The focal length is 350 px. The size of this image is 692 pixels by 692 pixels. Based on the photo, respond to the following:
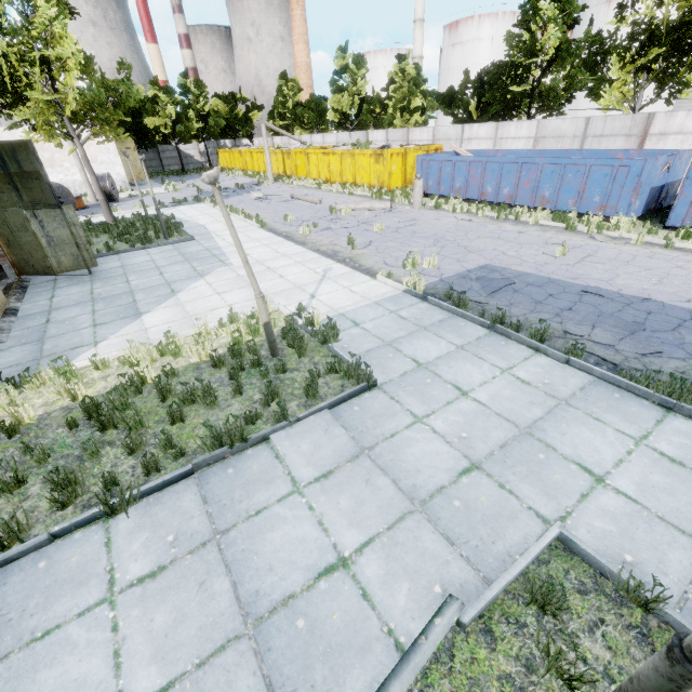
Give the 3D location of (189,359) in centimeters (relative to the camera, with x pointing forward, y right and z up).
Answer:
(675, -305, -26)

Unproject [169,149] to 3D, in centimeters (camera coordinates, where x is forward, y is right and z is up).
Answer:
(5112, -2612, 2900)

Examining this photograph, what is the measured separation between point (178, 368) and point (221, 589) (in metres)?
4.31

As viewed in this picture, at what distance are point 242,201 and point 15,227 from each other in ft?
48.7

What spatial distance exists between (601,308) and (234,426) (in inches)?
320

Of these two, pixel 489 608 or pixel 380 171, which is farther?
pixel 380 171

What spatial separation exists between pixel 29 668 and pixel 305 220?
55.6 feet

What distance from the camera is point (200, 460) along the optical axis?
450 centimetres

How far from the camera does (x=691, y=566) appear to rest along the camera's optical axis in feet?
10.8

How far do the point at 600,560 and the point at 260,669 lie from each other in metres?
3.16

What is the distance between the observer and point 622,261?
33.7 ft

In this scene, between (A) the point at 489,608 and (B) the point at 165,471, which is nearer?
(A) the point at 489,608

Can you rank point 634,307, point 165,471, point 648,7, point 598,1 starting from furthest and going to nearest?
point 598,1 → point 648,7 → point 634,307 → point 165,471

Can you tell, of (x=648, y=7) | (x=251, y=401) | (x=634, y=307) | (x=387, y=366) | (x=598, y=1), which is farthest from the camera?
(x=598, y=1)

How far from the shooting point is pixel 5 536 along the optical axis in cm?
387

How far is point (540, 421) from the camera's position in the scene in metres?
4.96

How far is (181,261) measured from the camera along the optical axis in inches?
497

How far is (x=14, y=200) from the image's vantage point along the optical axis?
33.9 ft

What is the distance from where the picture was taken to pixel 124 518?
4008mm

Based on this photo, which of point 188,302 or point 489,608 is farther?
point 188,302

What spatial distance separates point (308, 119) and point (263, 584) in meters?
52.8

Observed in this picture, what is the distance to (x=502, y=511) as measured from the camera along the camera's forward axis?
12.6ft

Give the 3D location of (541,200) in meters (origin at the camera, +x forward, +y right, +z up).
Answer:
(15.84, 8.93, 6.66)
